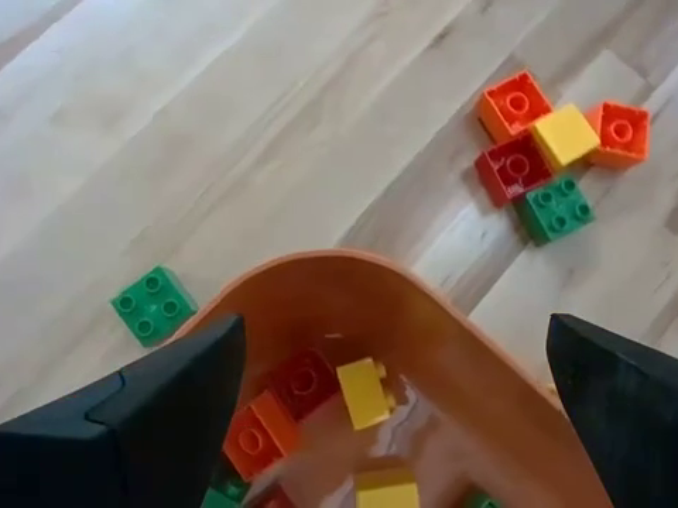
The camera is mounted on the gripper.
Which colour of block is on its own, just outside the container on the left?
A green one
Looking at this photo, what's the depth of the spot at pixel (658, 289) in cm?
27.2 cm
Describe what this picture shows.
Colourful toy building blocks lie on a pale wood surface and inside an orange-brown container, with two dark gripper fingers at the edges of the view.
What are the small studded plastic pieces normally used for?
They are toys that children snap together to build things.
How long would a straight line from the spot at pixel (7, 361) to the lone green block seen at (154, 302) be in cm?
9.3 cm
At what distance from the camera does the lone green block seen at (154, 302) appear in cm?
24.6 cm
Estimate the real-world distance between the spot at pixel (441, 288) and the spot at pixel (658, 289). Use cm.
13.7 cm
